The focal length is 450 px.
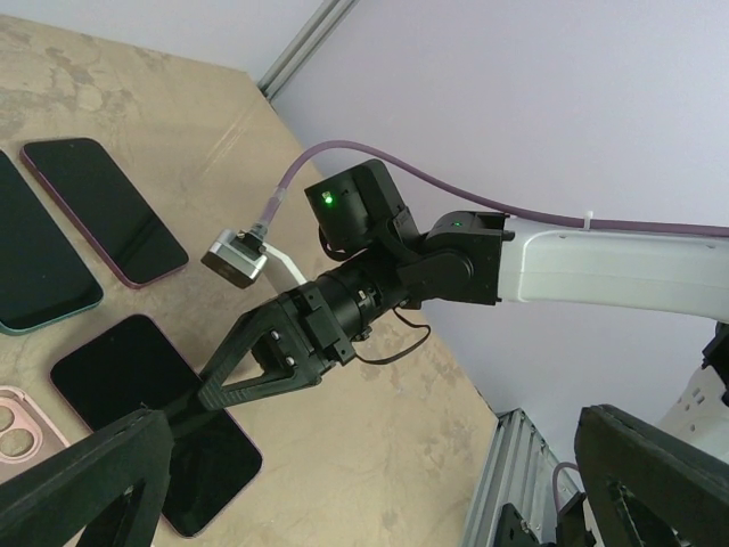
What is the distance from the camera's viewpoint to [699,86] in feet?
1.856

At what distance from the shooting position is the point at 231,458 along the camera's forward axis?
1.103 feet

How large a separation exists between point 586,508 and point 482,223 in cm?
31.6

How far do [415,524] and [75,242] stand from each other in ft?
1.337

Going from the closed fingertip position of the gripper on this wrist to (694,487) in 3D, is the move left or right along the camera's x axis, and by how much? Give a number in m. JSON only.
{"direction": "right", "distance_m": 0.044}

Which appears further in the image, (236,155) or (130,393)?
(236,155)

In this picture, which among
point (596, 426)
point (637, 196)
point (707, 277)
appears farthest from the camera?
point (637, 196)

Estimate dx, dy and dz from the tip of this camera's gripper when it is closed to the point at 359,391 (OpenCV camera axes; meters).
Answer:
(-0.009, 0.097, 0.404)

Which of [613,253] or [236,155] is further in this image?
[236,155]

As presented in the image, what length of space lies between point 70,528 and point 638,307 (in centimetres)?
34.3

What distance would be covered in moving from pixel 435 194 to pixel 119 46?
1.583 feet

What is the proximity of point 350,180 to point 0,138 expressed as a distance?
28.1cm

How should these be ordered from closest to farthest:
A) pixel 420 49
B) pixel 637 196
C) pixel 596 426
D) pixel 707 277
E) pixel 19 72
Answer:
pixel 596 426, pixel 707 277, pixel 19 72, pixel 637 196, pixel 420 49

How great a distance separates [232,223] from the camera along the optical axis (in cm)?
50.2

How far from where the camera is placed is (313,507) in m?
0.374

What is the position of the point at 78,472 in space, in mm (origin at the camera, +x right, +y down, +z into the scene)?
(-44, 30, 67)

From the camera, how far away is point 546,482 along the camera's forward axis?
707mm

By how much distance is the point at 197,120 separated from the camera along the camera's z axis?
0.562 metres

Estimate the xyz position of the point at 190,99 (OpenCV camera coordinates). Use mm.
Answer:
(-229, -229, 577)

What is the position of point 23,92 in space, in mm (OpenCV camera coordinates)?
(-304, -161, 390)

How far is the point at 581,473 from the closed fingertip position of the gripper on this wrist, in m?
0.045

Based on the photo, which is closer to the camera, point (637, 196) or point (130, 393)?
point (130, 393)

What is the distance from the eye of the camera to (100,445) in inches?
2.92

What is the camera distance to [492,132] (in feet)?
2.227

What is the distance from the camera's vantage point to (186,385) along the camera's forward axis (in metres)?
0.341

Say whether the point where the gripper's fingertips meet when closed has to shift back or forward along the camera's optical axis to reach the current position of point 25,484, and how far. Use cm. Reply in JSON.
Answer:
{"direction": "back", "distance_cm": 3.3}

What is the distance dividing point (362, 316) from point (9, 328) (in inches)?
9.26
